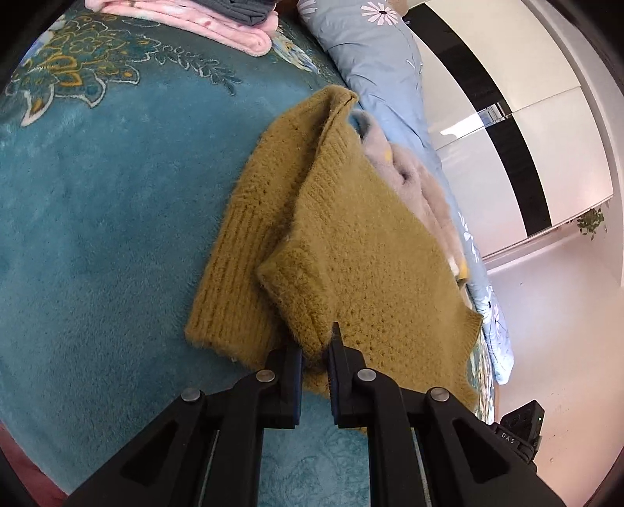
The actual distance between point (316, 425) and point (311, 173) is close to 15.9 centimeters.
The direct distance between point (187, 339) and point (346, 146) works out to 18.0 centimeters.
Of point (187, 339) and point (374, 347), the one with the larger depth is point (374, 347).
Point (362, 216) is at a depth of 19.9 centimeters.
A string stretched from point (278, 186) to point (362, 216) would measure 8.6 centimeters.
Relative to the camera, point (278, 186) sits at a depth of 14.2 centimeters.
Point (316, 425) sits 12.0 centimeters from the camera.
The range from the camera to point (346, 146) is 17.9 centimeters.
